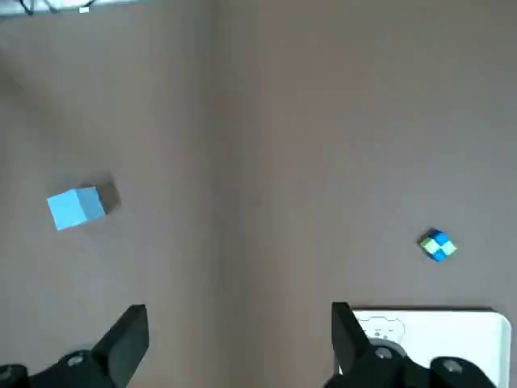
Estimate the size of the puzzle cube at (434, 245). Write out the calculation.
Real size ≈ 5.0 cm
Edge pixels: (425, 253), (448, 235)
Size in the image = √((448 - 425)² + (253 - 235)²) = 29 px
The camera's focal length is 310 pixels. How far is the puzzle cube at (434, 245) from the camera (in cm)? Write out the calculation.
Depth = focal length × real size / size in the image = 310 × 5.0 / 29 = 53.4 cm
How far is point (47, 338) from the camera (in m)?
0.629
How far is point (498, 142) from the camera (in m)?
0.543
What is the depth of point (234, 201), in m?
0.581
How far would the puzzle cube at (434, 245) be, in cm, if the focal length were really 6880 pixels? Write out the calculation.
Depth = focal length × real size / size in the image = 6880 × 5.0 / 29 = 1186.2 cm
